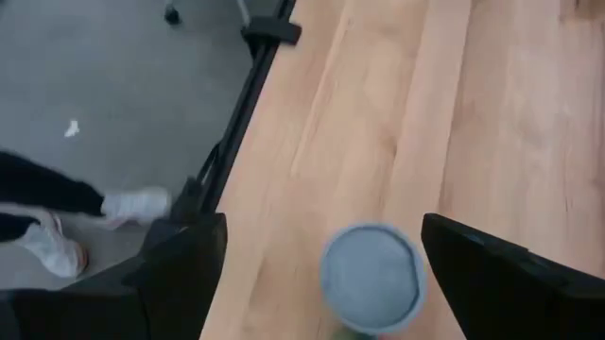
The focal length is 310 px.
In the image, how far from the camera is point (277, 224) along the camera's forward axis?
0.274m

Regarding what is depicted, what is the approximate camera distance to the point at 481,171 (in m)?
0.279

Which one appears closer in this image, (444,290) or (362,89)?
(444,290)

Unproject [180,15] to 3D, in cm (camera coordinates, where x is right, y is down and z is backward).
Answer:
(-57.0, -74.4, -144.6)

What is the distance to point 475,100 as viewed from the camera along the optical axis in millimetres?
302

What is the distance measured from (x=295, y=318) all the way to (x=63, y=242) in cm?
110.0

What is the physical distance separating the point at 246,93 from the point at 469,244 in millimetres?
279

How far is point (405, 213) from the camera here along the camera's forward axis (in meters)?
0.271

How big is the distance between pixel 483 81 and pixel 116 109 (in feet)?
4.624

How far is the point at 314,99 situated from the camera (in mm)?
313

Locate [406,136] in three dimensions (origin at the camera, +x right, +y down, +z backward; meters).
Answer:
(0.101, -0.034, -0.294)

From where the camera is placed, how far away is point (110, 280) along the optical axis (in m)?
0.061

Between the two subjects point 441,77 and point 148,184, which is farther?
point 148,184

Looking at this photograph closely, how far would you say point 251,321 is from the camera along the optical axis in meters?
0.250

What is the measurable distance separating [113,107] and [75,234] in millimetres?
549

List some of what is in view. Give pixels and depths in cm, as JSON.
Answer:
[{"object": "grey-topped can", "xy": [371, 278], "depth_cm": 18.3}]

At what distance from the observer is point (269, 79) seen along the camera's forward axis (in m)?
0.324

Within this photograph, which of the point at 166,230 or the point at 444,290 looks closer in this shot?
the point at 444,290
